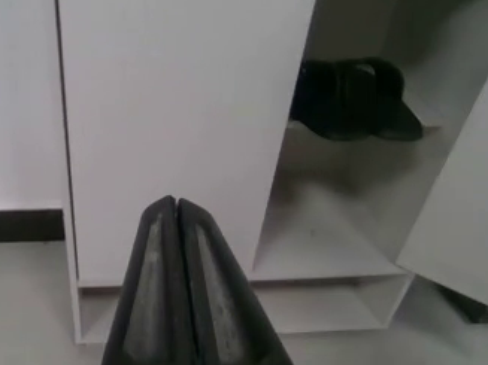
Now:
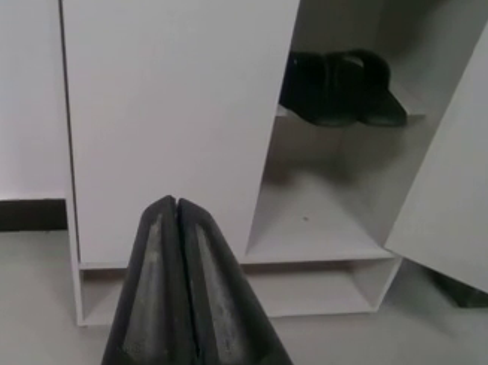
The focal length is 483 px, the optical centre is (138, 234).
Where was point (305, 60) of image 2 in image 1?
[315, 69]
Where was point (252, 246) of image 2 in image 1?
[259, 262]
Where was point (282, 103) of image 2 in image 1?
[293, 115]
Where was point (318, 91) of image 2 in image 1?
[329, 102]
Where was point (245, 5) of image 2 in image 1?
[255, 13]
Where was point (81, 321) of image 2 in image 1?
[79, 338]
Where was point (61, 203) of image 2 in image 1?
[59, 213]
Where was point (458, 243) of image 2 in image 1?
[475, 262]
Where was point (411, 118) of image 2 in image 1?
[426, 130]
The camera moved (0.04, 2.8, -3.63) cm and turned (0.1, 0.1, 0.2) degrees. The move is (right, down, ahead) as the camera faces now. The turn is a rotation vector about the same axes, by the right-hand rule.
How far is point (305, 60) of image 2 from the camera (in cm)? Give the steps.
Same point in image 1: (315, 69)
Lens distortion: small
Corrected for the turn = (315, 69) rotated by (-0.1, -0.1, -0.2) degrees = (313, 69)
Parallax in y = 69 - 60 = 9 px, too small to triangulate
Depth ≈ 78.9 cm
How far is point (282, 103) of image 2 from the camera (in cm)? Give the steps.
Same point in image 1: (293, 115)
Lens distortion: small
Corrected for the turn = (293, 115) rotated by (-0.1, -0.1, -0.2) degrees = (292, 115)
Parallax in y = 115 - 103 = 12 px
Pixels from centre = 115 - 234 = -119 px
Depth = (focal length * move down - pixels from centre * move ahead) / parallax = (483 * 2.8 - (-119) * (-3.63)) / 12 = (1352.4 - 431.97) / 12 = 920.43 / 12 = 76.7 cm
